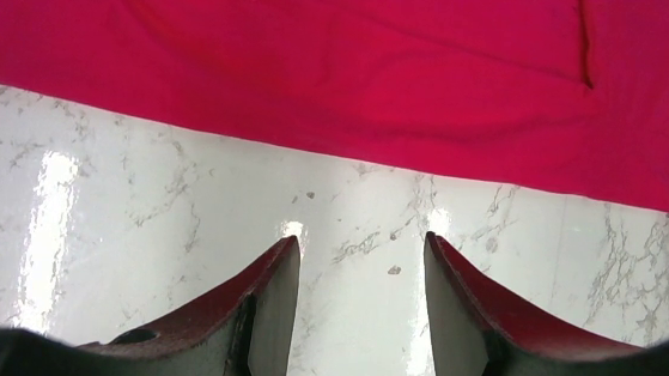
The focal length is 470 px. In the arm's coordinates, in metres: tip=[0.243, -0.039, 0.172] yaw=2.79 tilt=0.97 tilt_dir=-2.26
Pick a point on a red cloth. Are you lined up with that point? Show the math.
Red cloth: at (529, 41)
Spot straight below the gripper: (248, 220)
Gap right in the picture ≈ 0.235 m
Gap up in the picture ≈ 0.146 m
Picture right, in the arm's axes = (cos(yaw), sin(yaw)) = (cos(2.79), sin(2.79)) = (-0.939, 0.344)
Picture up, in the arm's axes = (-sin(yaw), cos(yaw)) = (-0.344, -0.939)
Move = gap right × picture right + gap up × picture up = 0.235 × (-0.939, 0.344) + 0.146 × (-0.344, -0.939) = (-0.271, -0.056) m
New position = tip + move = (0.243, -0.039) + (-0.271, -0.056) = (-0.028, -0.095) m
Distance to move = √((-0.271)² + (-0.056)²) = 0.277 m
Lined up (within 0.02 m)? 0.277 ≥ 0.02, so no
